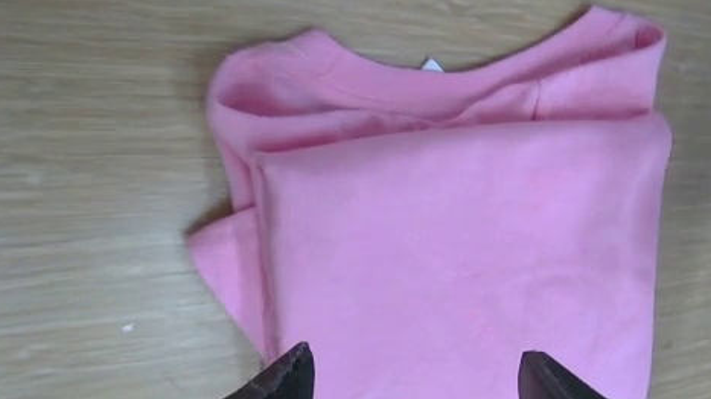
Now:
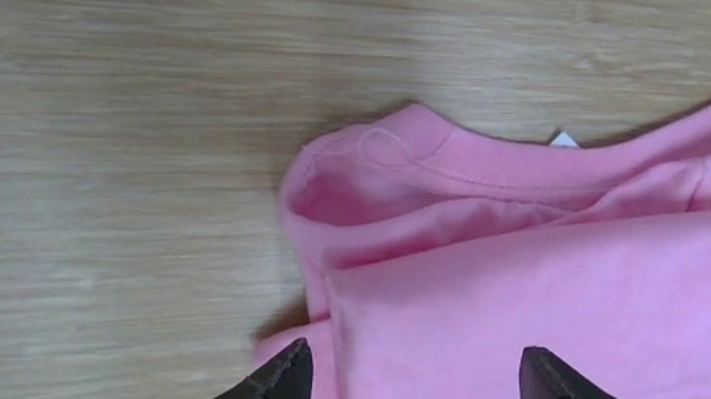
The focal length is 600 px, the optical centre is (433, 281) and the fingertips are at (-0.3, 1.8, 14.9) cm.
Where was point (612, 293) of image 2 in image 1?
[480, 182]
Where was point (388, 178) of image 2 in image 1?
[296, 88]
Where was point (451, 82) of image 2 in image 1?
[341, 15]
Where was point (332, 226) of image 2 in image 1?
[255, 115]
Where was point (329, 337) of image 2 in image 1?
[252, 224]
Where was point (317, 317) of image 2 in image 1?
[241, 207]
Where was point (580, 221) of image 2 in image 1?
[450, 126]
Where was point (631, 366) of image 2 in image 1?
[500, 248]
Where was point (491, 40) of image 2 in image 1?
out of view
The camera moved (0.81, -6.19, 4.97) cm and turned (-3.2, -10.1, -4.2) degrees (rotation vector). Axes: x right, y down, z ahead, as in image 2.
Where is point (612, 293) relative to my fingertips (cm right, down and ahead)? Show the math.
Match in image 1: (480, 182)
Lens distortion: small
With the camera's turn undone = (480, 182) rotated by (3.2, 10.1, 4.2) degrees = (599, 151)
Parallax in y = 151 - 293 = -142 px
Pixels from centre = 151 - 281 = -130 px
Depth = (focal length · move down - pixels from centre · move ahead) / parallax = (600 · (-6.19) - (-130) · 4.97) / (-142) = (-3714 - (-646.1)) / (-142) = -3067.9 / (-142) = 21.6 cm
Right of the camera = (x - centre x) · depth / focal length = (612 - 433) · 21.6 / 600 = 6.4 cm
Down from the camera = (y - centre y) · depth / focal length = (293 - 281) · 21.6 / 600 = 0.4 cm
Offset = (right, down, depth) - fingertips = (6.4, 0.4, 21.6) - (-0.3, 1.8, 14.9) = (6.7, -1.4, 6.7) cm
Is that point where the fingertips would close? no
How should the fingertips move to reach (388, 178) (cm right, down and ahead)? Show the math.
Match in image 1: (296, 88)
Lens distortion: small
With the camera's turn undone = (296, 88) rotated by (3.2, 10.1, 4.2) degrees = (418, 49)
Parallax in y = 49 - 178 = -129 px
Pixels from centre = 49 - 281 = -232 px
Depth = (focal length · move down - pixels from centre · move ahead) / parallax = (600 · (-6.19) - (-232) · 4.97) / (-129) = (-3714 - (-1153.04)) / (-129) = -2560.96 / (-129) = 19.9 cm
Right of the camera = (x - centre x) · depth / focal length = (388 - 433) · 19.9 / 600 = -1.5 cm
Down from the camera = (y - centre y) · depth / focal length = (178 - 281) · 19.9 / 600 = -3.4 cm
Offset = (right, down, depth) - fingertips = (-1.5, -3.4, 19.9) - (-0.3, 1.8, 14.9) = (-1.2, -5.2, 5.0) cm
Is that point where the fingertips would close? no
